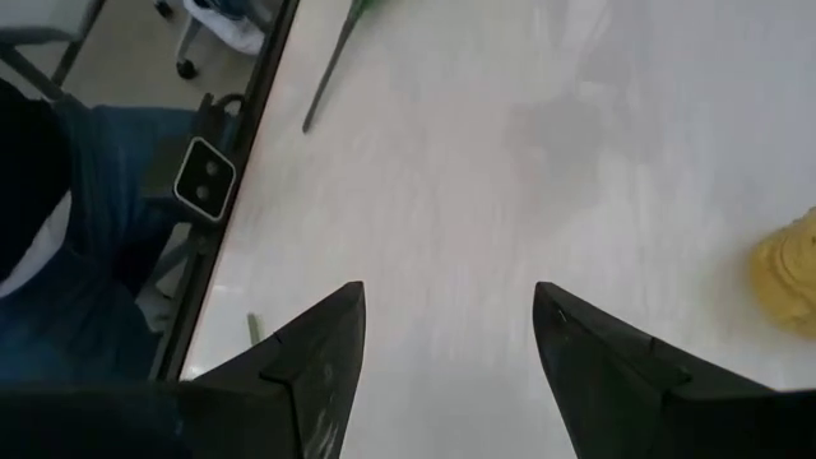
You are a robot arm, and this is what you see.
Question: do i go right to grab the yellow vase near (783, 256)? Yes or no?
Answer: Yes.

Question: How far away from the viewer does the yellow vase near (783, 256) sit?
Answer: 19.3 cm.

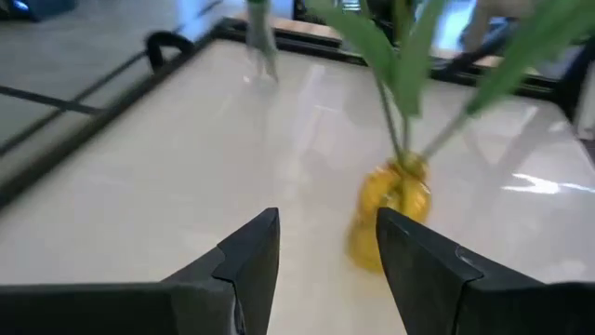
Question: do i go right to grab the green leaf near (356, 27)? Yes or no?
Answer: Yes.

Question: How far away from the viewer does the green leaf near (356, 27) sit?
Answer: 12.7 cm.

